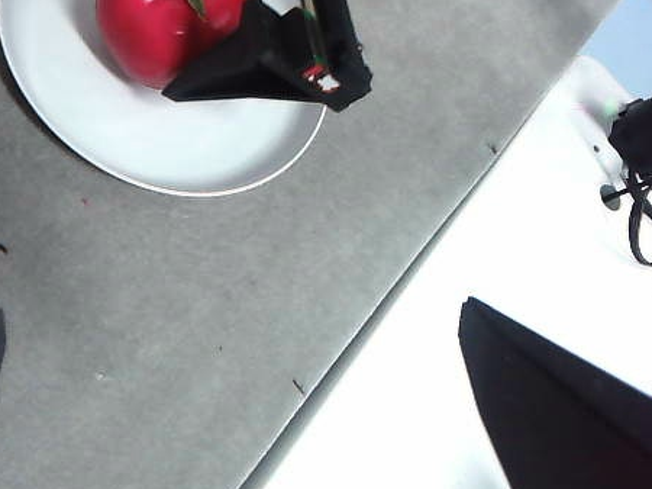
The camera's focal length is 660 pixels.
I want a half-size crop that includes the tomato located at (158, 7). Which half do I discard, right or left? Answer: right
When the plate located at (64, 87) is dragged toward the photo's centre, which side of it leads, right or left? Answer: right
